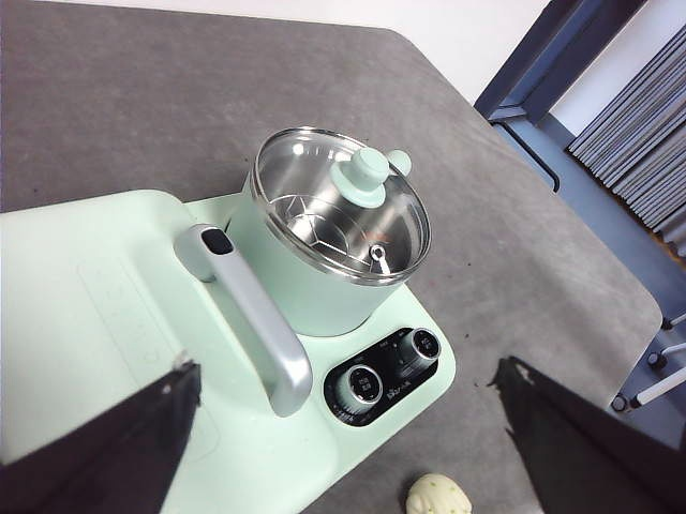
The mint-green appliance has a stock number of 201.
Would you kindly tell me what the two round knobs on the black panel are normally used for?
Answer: Adjusting the appliance's settings
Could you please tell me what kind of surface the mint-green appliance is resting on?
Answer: A grey-brown tabletop
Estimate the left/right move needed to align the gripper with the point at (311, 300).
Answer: left: 3.1 cm
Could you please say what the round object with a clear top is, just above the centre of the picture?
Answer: A pot with a glass lid
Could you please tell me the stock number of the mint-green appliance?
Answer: The stock number of the mint-green appliance is 201.
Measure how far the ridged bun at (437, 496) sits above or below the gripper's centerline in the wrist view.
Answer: down: 25.5 cm
